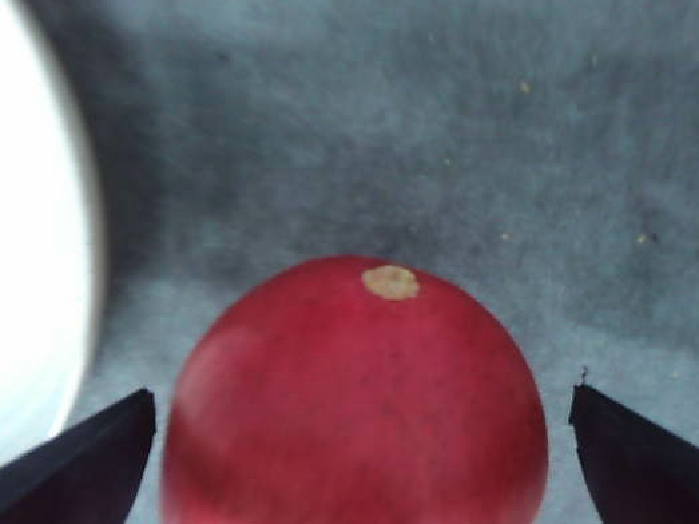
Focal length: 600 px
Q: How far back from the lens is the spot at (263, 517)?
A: Its depth is about 3.7 inches.
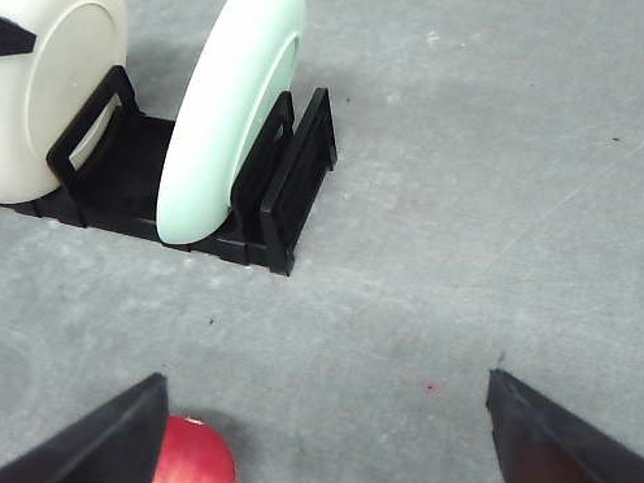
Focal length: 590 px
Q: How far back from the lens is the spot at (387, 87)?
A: Its depth is about 21.3 inches.
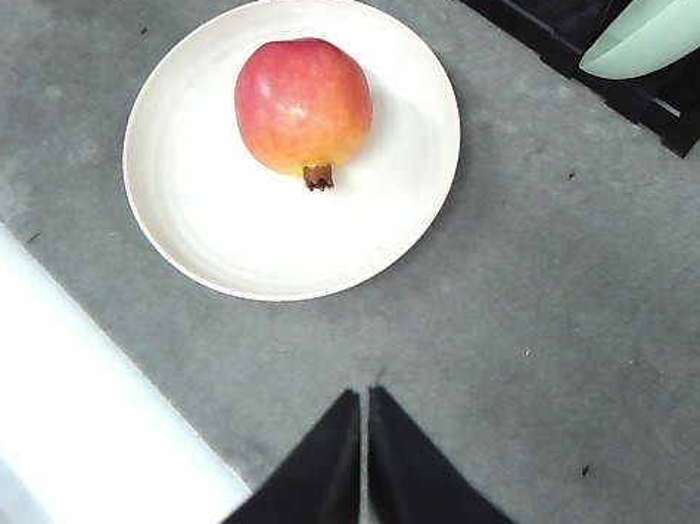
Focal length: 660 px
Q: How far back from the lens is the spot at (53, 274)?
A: Its depth is about 16.1 inches.
